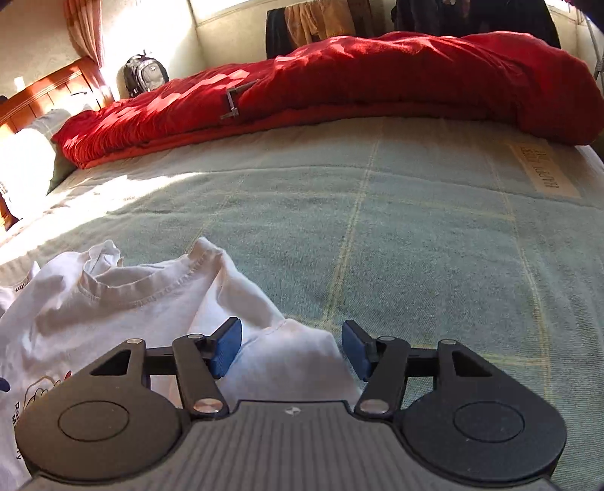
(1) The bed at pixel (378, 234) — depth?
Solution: Approximately 8.7 in.
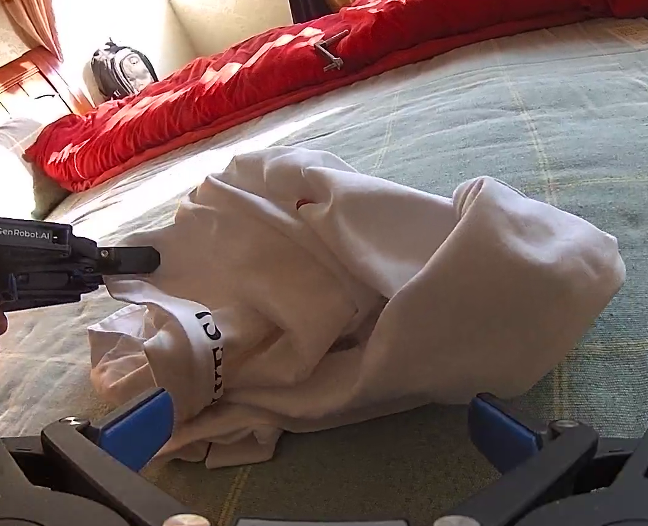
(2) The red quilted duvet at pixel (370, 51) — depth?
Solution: Approximately 31.3 in.
